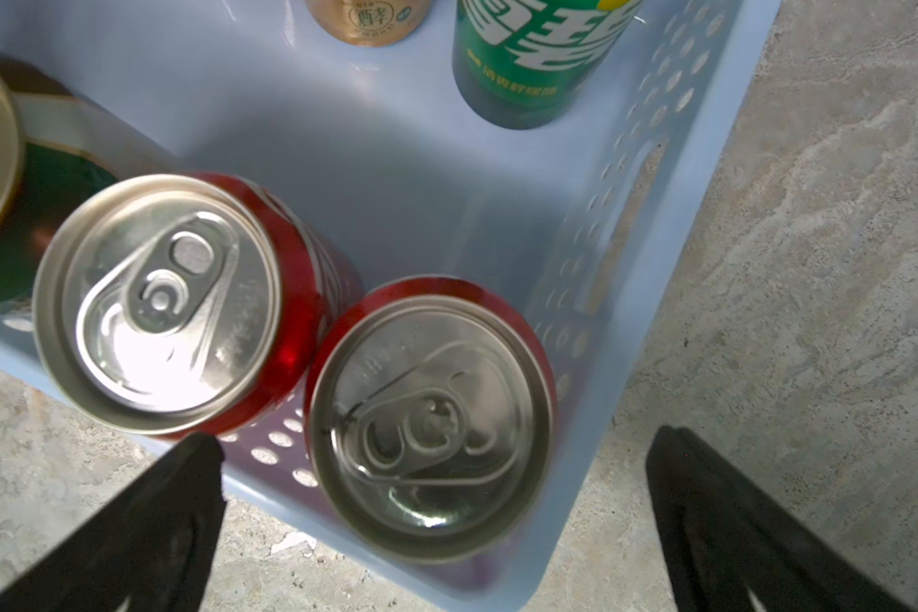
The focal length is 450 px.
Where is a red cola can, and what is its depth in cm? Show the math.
Position in the image: (192, 295)
Opposite edges: (63, 224), (296, 384)
Size in pixels = √((296 - 63)² + (384 - 224)²) = 283 px
Real size ≈ 6.7 cm
Depth = focal length · real size / size in pixels = 450 · 6.7 / 283 = 10.7 cm
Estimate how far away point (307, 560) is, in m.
0.202
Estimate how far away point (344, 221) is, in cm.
21.9
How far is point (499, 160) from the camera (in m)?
0.229
